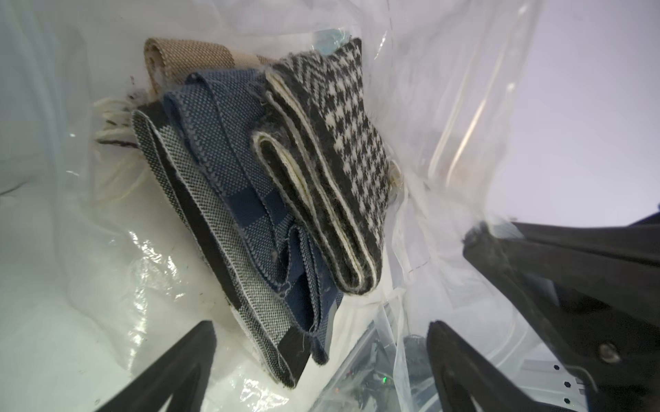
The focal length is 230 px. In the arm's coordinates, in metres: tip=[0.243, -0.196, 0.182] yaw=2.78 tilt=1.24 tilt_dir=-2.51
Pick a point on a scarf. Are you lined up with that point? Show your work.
Scarf: pixel (342, 153)
Going straight down, the gripper lands at: (140, 326)
Offset right in the picture ~ 0.053 m
Offset up in the picture ~ 0.125 m
Picture right, in the arm's axes = (cos(yaw), sin(yaw)) = (cos(2.78), sin(2.78)) = (-0.935, 0.354)
Picture up, in the arm's axes = (-sin(yaw), cos(yaw)) = (-0.354, -0.935)
Move = offset right * picture right + offset up * picture up = 0.053 * (-0.935, 0.354) + 0.125 * (-0.354, -0.935) = (-0.094, -0.098) m
Target = tip + move = (0.243, -0.196) + (-0.094, -0.098) = (0.149, -0.294) m
Distance to move = sqrt((-0.094)**2 + (-0.098)**2) = 0.136 m
Lined up (within 0.02 m)? 0.136 >= 0.02, so no
